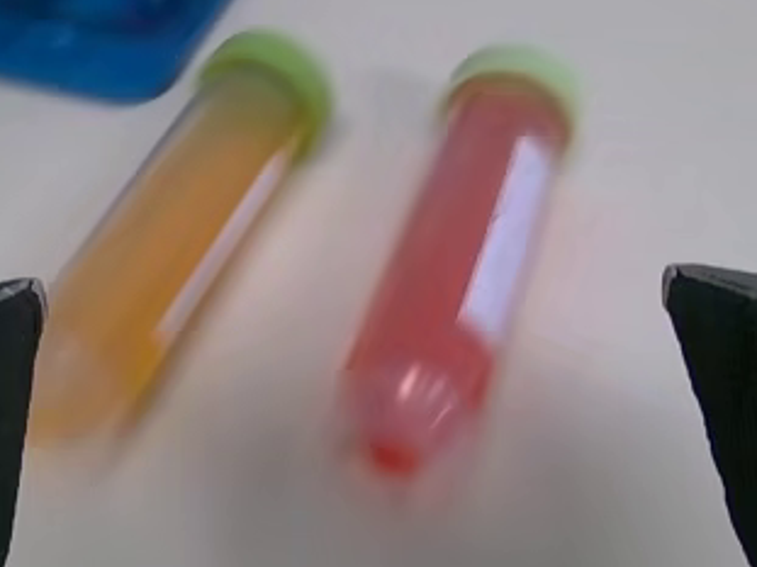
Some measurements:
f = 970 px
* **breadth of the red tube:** 1.0 inches
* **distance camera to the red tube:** 7.6 inches
